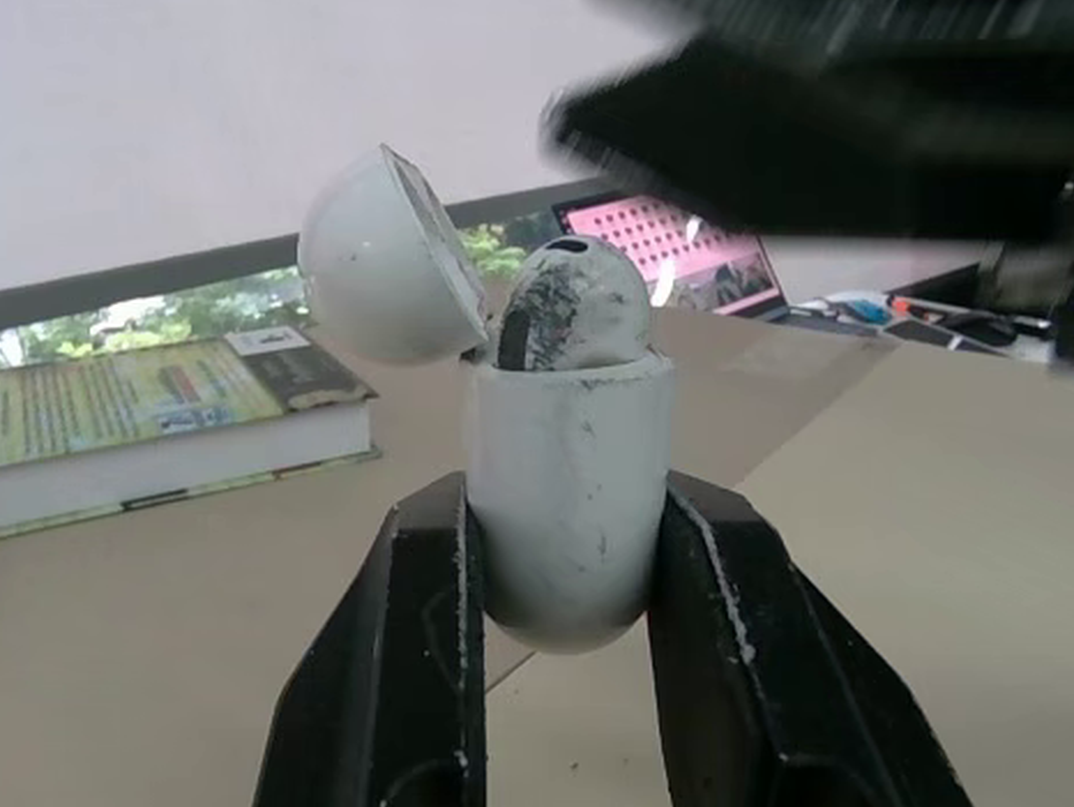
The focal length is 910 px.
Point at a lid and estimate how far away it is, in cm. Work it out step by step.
Position in the image: (390, 257)
Edges: (337, 178), (428, 360)
Apparent size = sqrt((428 - 337)^2 + (360 - 178)^2) = 203 px
Actual size ≈ 1.9 cm
Depth = focal length * actual size / apparent size = 910 * 1.9 / 203 = 8.5 cm
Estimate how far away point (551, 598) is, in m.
0.081
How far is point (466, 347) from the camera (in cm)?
8.5
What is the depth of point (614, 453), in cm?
7.8
